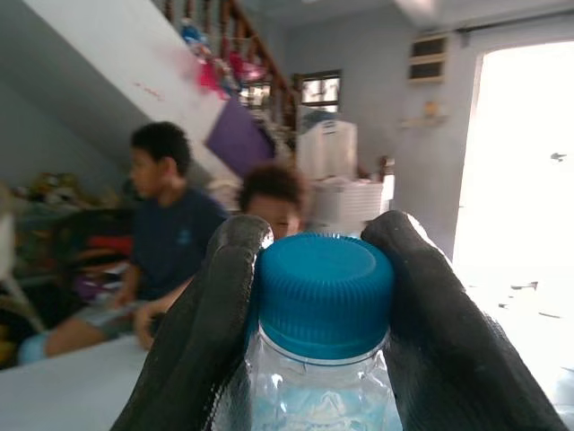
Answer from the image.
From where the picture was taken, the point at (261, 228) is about 0.088 m away.
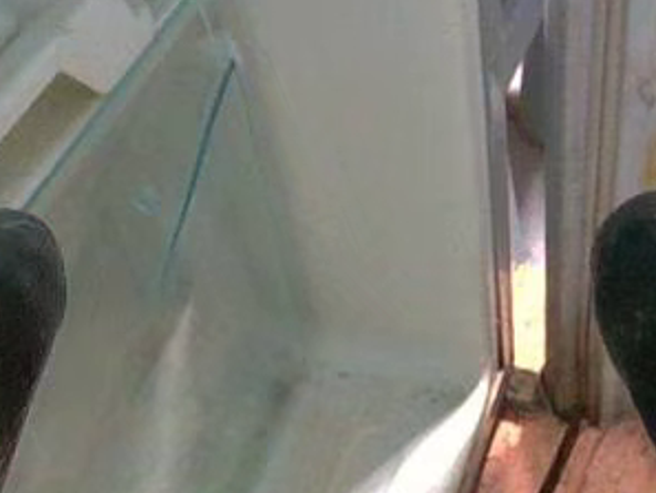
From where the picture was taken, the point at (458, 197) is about 0.321 m away.
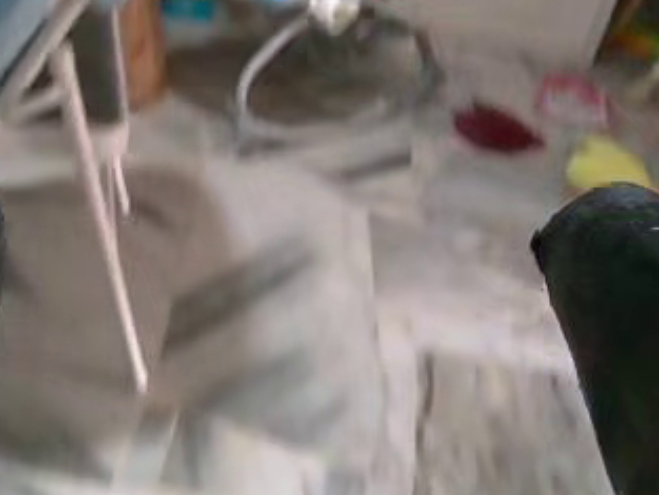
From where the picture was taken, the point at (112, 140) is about 0.923 m away.
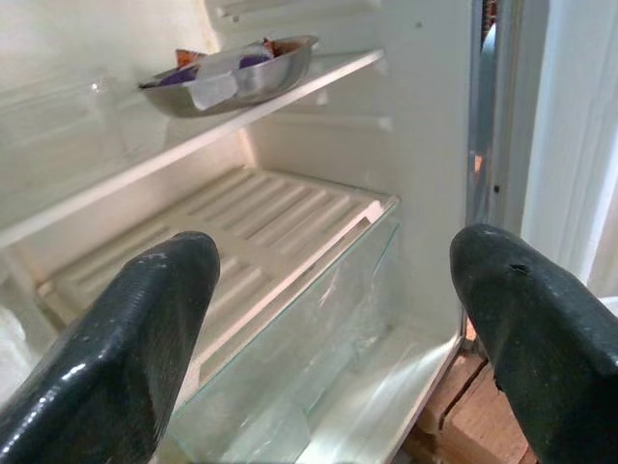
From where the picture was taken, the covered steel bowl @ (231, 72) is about 0.269 m away.
